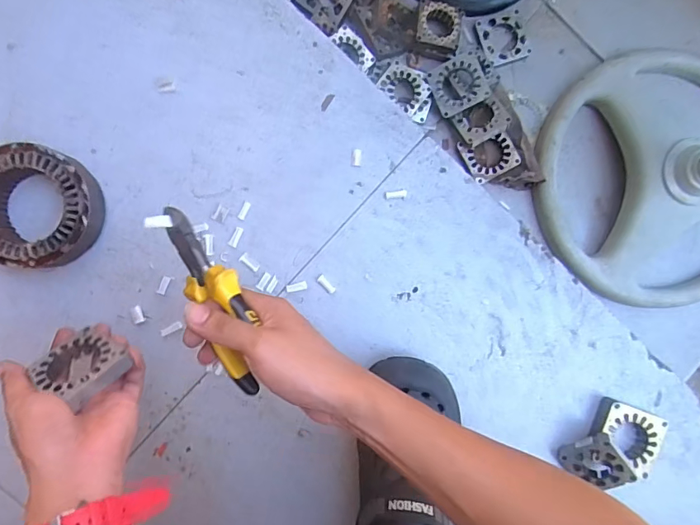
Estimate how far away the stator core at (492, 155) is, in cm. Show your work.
Edges: (465, 166), (512, 141)
Physical span ≈ 8.2 cm
Apparent span = √((512 − 465)² + (166 − 141)²) = 53 px
Focal length ≈ 460 px
Depth = focal length × physical span / apparent span = 460 × 8.2 / 53 = 71.2 cm
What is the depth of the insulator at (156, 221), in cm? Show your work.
Edges: (143, 221), (172, 221)
Physical span ≈ 2.2 cm
Apparent span = 172 − 143 = 29 px
Depth = focal length × physical span / apparent span = 460 × 2.2 / 29 = 34.9 cm
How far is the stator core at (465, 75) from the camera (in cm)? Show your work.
Edges: (433, 96), (483, 72)
Physical span ≈ 8.3 cm
Apparent span = √((483 − 433)² + (96 − 72)²) = 55 px
Depth = focal length × physical span / apparent span = 460 × 8.3 / 55 = 69.4 cm
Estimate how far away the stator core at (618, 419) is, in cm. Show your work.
Edges: (592, 425), (659, 452)
Physical span ≈ 8.5 cm
Apparent span = √((659 − 592)² + (452 − 425)²) = 72 px
Depth = focal length × physical span / apparent span = 460 × 8.5 / 72 = 54.3 cm
